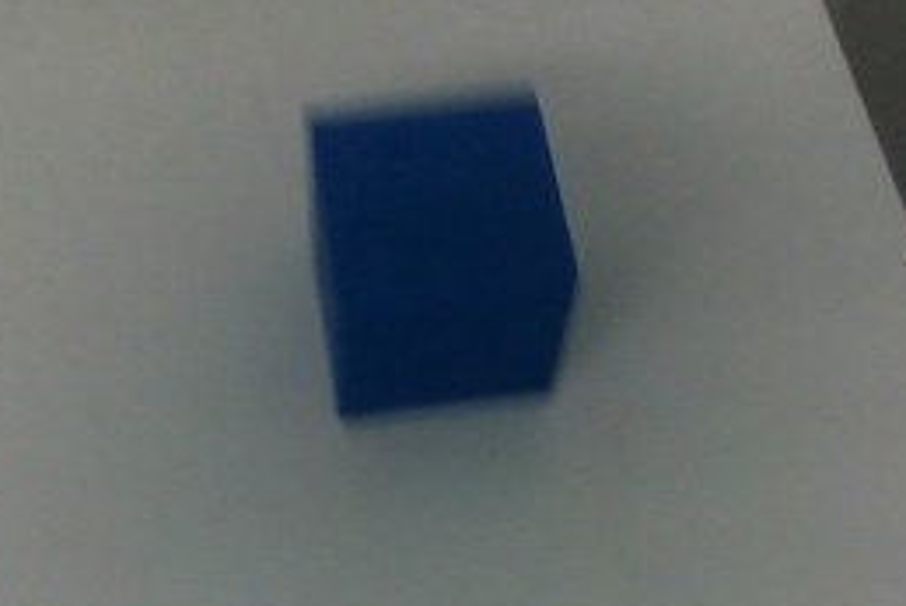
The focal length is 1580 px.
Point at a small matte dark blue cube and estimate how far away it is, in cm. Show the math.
Location: (439, 222)
Edge pixels: (429, 108), (461, 400)
Apparent size = √((461 − 429)² + (400 − 108)²) = 294 px
True size ≈ 6.4 cm
Depth = focal length × true size ÷ apparent size = 1580 × 6.4 ÷ 294 = 34.4 cm
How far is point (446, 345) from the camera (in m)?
0.33
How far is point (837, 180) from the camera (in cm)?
39.2
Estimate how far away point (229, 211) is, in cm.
37.7
